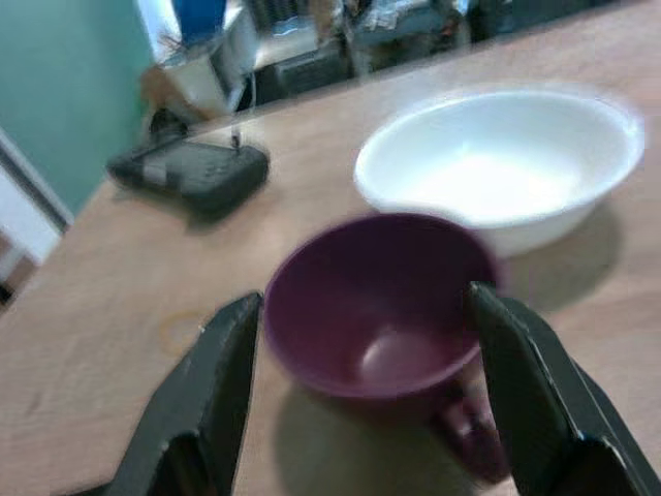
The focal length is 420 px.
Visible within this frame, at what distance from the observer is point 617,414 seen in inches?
2.60

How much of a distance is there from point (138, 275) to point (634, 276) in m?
0.32

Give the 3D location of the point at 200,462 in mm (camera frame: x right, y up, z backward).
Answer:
(-22, -34, -66)

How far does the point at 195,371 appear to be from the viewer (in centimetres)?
7.4

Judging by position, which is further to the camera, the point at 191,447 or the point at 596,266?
the point at 596,266

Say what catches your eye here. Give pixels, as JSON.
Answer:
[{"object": "maroon cup", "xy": [377, 304]}]

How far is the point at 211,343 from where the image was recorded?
82mm

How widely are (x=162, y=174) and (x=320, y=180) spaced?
0.16 m

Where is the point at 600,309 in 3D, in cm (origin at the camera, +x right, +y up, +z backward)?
(11.9, -2.7, -18.6)

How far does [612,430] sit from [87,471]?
22.8cm

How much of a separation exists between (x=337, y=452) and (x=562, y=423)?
0.413ft

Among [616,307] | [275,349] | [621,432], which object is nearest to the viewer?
[621,432]

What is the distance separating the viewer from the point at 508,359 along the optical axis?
0.08 m

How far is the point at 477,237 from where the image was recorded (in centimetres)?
16.5

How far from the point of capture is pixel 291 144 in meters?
0.43

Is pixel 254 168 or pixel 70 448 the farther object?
pixel 254 168

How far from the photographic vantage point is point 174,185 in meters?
0.38

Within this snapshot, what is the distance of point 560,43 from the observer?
1.416 ft
